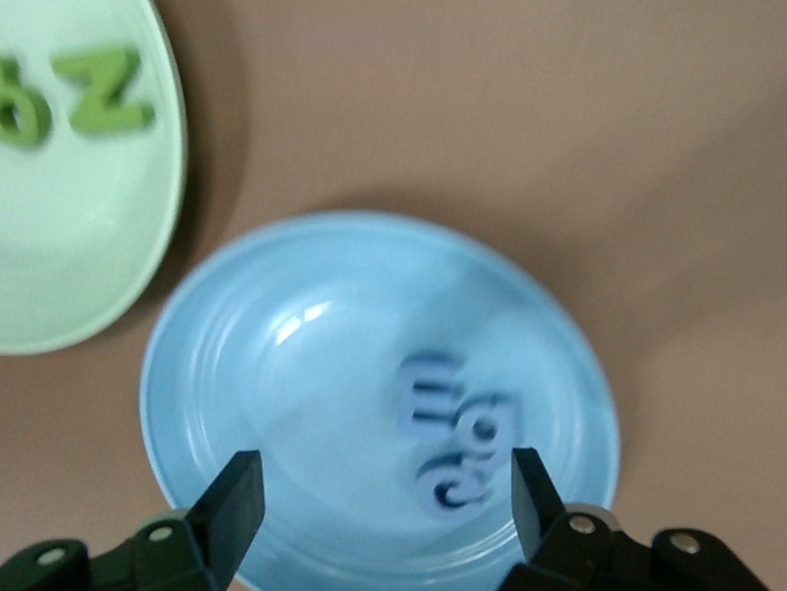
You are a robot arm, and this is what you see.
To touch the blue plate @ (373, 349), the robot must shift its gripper 9 millimeters to the left, 25 millimeters up and 51 millimeters forward.
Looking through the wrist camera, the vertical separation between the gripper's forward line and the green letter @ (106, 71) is 135 millimeters up.
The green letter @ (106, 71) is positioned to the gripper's left.
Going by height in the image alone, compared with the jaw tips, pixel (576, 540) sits lower.
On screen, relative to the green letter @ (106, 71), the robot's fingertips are lower.
